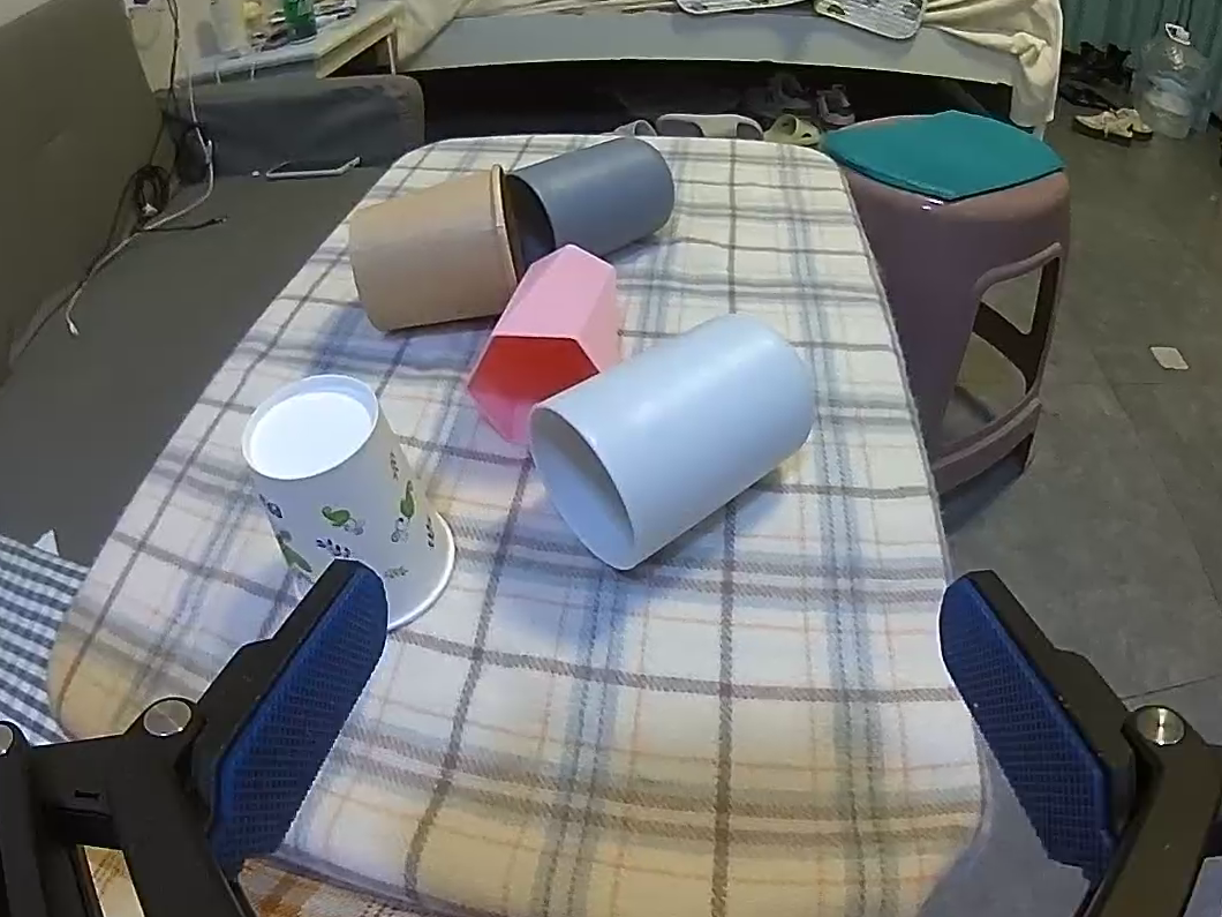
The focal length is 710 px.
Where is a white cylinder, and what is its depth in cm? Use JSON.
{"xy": [656, 441], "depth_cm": 24.5}
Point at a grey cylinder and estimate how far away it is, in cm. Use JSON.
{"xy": [605, 196], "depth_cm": 42.0}
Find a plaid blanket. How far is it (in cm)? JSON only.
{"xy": [714, 758], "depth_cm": 21.3}
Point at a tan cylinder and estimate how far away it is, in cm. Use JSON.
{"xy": [432, 254], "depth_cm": 35.3}
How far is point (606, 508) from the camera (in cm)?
29.4
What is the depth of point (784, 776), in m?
0.207
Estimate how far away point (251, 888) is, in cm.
15.7
